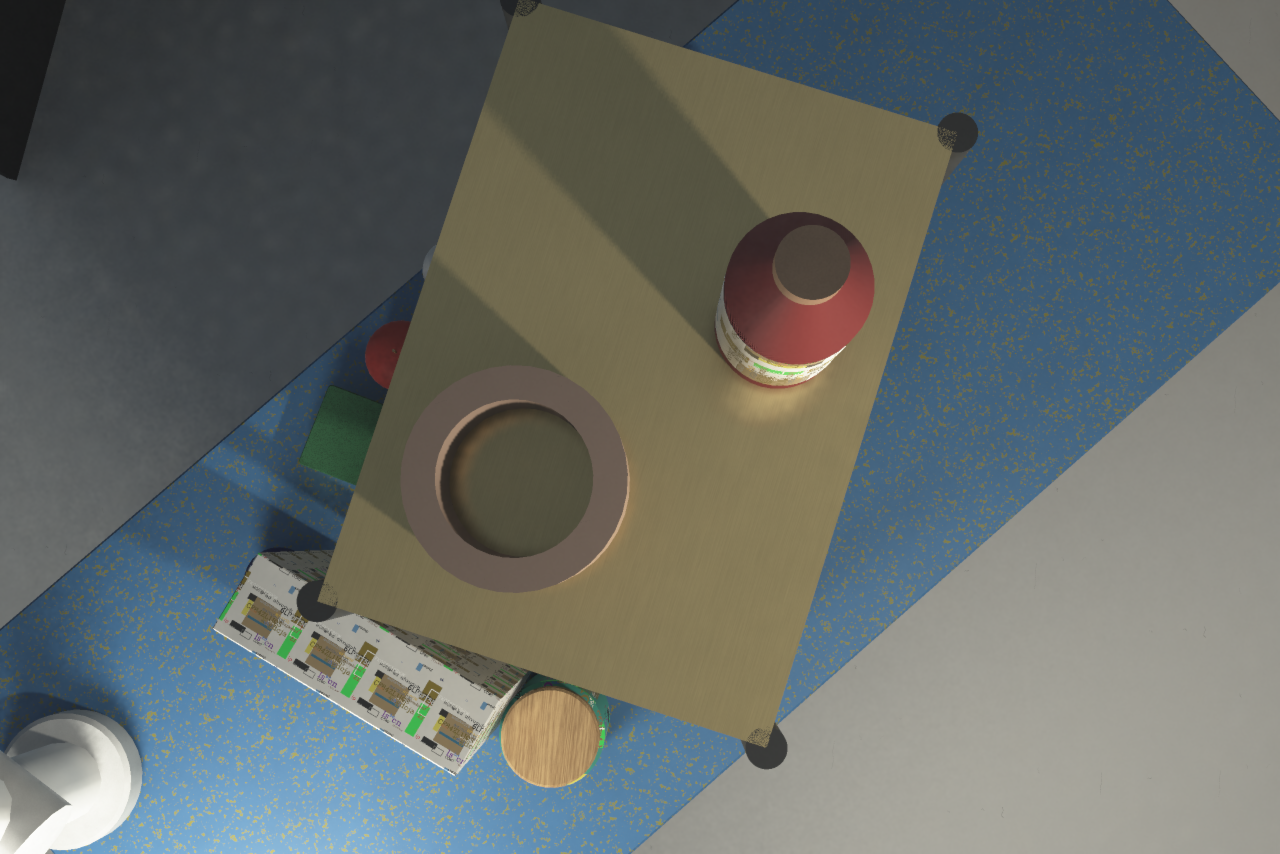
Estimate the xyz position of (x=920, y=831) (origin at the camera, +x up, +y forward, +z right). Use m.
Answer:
(-0.561, 2.014, 0.389)

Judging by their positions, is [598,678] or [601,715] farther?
[601,715]

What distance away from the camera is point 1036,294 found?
127.8 centimetres

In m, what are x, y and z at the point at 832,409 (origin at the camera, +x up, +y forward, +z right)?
(0.009, 0.743, 0.099)

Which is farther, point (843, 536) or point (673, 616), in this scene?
point (843, 536)

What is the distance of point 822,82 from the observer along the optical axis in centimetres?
129.5

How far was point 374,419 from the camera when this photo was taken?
1250 mm

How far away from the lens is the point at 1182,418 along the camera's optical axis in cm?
205.3

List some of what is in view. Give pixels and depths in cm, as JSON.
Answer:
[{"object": "box", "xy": [371, 663], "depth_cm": 97.7}]

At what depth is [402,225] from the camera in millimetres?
2089

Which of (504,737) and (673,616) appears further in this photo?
(504,737)

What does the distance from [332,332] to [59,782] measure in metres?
1.023

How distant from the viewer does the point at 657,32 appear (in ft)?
6.908

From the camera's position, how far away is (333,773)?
4.115 ft

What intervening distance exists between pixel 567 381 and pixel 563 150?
0.443 feet

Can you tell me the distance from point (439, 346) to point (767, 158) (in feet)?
0.643

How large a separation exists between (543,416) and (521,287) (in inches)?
2.67

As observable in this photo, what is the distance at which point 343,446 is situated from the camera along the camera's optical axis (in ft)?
4.097
